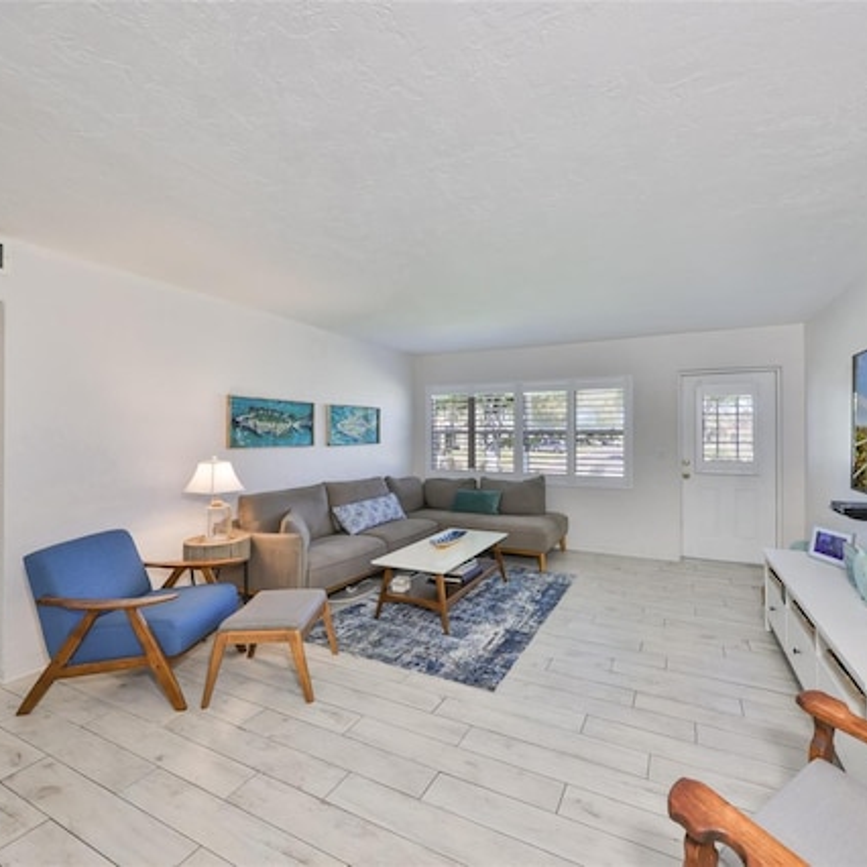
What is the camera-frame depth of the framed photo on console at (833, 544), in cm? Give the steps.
Edge pixels: (812, 530), (854, 544)
True size across the line of sight ≈ 26.9 cm
Size in pixels = √((854 − 812)² + (544 − 530)²) = 44 px
Focal length ≈ 430 px
Distance = focal length × true size ÷ size in pixels = 430 × 26.9 ÷ 44 = 262.9 cm
